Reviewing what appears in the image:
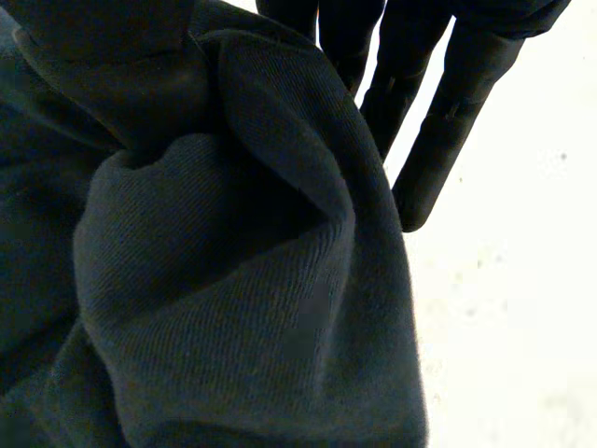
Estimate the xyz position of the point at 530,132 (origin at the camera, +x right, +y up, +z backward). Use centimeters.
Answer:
(39.7, 15.0, -61.5)

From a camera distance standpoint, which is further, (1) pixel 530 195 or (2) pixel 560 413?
(1) pixel 530 195

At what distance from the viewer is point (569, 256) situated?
529 millimetres

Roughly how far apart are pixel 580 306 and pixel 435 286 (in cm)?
20.4

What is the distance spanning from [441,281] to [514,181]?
0.216 metres

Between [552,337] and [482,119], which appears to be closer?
[552,337]

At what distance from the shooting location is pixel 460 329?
0.480 m

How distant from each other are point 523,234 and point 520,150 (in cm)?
15.2

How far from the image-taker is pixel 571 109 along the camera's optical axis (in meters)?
0.639

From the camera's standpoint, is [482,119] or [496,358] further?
[482,119]

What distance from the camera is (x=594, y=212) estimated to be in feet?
1.832

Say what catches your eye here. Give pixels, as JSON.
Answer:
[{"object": "navy cloth", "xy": [232, 280]}]

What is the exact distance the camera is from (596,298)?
1.658ft

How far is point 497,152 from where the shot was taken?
23.41 inches

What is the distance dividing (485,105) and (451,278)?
0.328m

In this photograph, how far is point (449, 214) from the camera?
1.787ft

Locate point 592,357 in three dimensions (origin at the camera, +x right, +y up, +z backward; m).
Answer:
(0.387, -0.177, -0.473)

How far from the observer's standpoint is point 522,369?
0.464 meters
